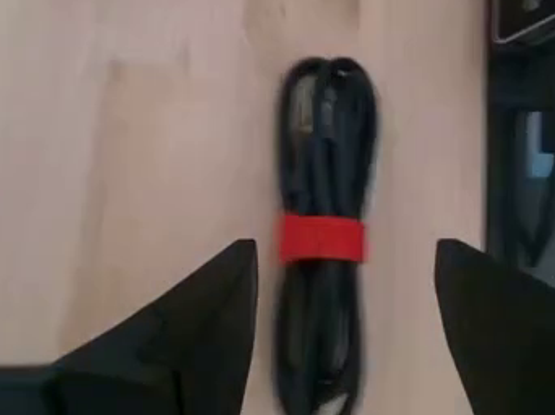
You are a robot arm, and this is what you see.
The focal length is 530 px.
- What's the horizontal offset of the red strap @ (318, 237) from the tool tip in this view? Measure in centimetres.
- Estimate: 0.5 centimetres to the left.
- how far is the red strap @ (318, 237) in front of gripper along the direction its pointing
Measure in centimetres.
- 5.1 centimetres forward.
